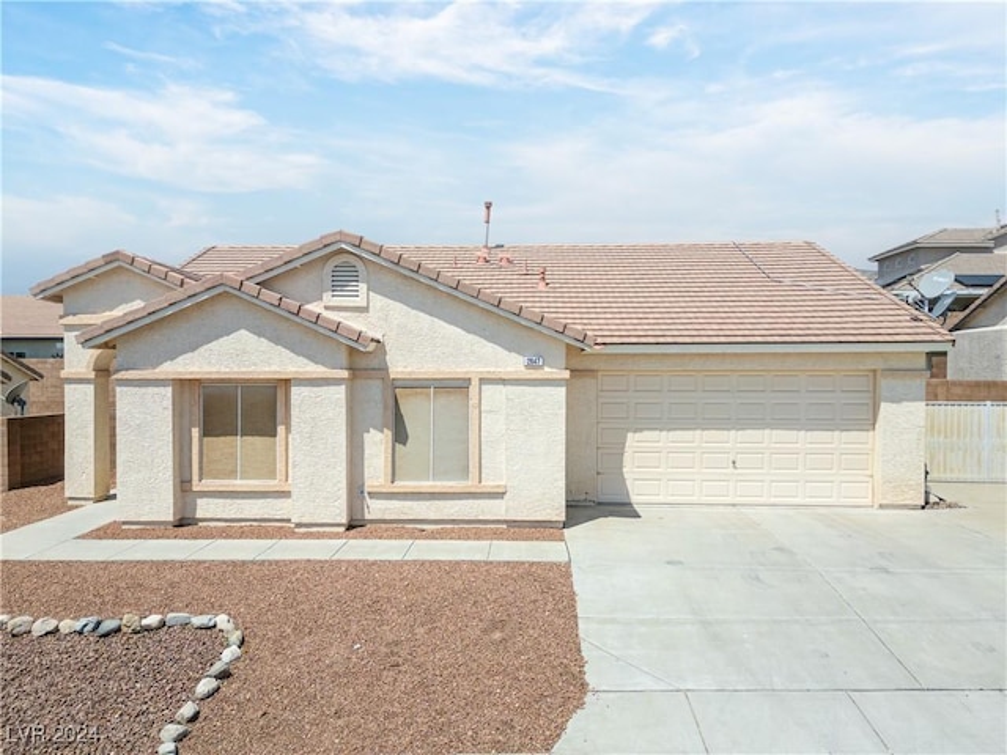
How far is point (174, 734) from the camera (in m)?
5.078
